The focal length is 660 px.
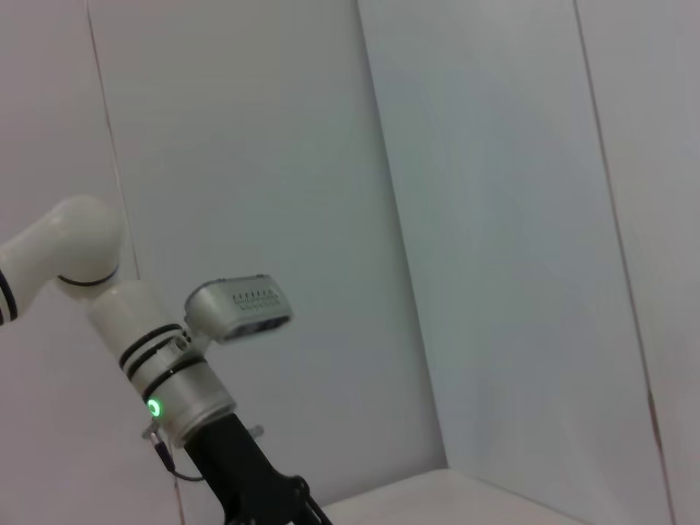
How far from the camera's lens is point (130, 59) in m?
0.821

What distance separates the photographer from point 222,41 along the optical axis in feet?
2.813

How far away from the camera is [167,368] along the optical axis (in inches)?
21.14

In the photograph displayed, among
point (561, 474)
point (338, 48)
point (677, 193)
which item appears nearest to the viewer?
point (677, 193)

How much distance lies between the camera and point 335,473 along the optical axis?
3.023ft

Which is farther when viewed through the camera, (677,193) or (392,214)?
(392,214)

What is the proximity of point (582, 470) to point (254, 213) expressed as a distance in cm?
50.1

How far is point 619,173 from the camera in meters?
0.581

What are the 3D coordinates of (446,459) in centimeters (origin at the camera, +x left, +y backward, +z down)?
(-13.0, -96.8, 28.5)

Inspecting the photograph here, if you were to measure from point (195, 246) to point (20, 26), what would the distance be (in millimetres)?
323

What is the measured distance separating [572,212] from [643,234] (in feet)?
0.266

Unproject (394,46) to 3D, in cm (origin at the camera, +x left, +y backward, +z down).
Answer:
(-4.8, -86.2, -28.2)

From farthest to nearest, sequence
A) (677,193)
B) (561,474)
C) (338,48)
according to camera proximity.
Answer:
(338,48), (561,474), (677,193)

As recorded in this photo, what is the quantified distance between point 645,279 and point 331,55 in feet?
1.730

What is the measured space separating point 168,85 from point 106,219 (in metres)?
0.346

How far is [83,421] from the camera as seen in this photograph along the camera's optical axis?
0.805 meters

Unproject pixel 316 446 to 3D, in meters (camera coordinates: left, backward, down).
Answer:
(0.056, -0.913, 0.251)

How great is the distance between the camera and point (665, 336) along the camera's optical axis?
0.572 m

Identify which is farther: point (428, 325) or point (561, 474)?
point (428, 325)

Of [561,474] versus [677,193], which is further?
[561,474]

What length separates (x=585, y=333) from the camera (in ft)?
2.149

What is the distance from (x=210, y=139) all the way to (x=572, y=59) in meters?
0.460

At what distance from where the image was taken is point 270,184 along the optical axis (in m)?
0.885
